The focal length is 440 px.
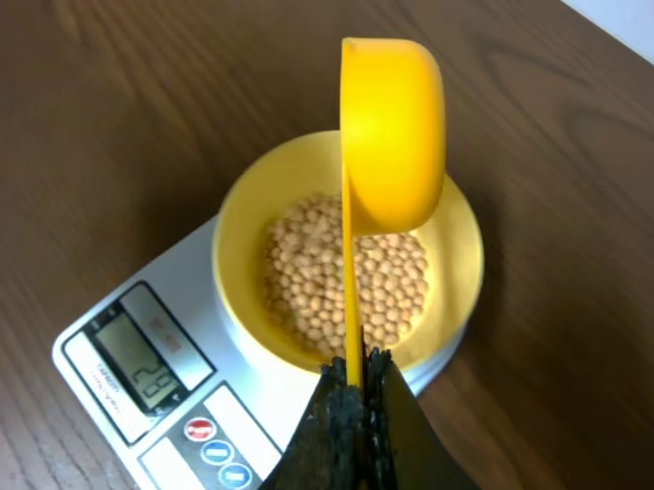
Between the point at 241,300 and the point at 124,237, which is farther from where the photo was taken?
the point at 124,237

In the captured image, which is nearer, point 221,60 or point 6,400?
point 6,400

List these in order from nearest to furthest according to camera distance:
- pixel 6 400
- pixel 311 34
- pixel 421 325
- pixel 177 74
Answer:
pixel 421 325, pixel 6 400, pixel 177 74, pixel 311 34

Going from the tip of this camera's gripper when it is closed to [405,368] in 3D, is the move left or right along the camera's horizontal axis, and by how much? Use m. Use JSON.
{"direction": "right", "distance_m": 0.027}

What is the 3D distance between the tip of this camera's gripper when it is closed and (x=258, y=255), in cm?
13.4

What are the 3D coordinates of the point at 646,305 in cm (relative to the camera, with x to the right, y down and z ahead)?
(21.0, 4.0, 27.9)

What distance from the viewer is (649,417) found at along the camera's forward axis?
252mm

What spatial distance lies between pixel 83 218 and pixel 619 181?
1.220ft

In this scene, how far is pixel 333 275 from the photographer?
0.746ft

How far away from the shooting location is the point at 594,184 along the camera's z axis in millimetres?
313

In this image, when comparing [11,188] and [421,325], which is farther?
[11,188]

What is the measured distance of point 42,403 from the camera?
243 millimetres

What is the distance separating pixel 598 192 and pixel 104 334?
33.5cm

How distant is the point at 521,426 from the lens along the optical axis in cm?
24.7

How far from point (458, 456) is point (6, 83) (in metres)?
0.39

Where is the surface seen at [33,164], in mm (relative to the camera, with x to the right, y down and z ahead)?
(-193, -53, 298)

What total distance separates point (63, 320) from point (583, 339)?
1.027ft

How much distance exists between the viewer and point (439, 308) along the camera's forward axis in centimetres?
21.1

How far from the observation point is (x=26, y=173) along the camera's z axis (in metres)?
0.29

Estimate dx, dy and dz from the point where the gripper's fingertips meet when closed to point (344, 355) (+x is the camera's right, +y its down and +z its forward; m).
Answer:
(0.004, 0.019, 0.118)

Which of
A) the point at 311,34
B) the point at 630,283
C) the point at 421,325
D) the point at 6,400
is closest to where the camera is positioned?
the point at 421,325

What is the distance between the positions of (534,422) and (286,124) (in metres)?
0.25

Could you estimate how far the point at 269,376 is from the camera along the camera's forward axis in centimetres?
23.0

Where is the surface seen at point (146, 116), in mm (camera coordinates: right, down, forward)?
(-127, -91, 317)

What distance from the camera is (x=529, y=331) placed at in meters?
0.27

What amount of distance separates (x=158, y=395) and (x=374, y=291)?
12.2 cm

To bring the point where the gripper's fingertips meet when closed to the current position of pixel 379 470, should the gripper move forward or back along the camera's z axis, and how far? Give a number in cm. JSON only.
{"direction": "back", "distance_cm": 3.3}
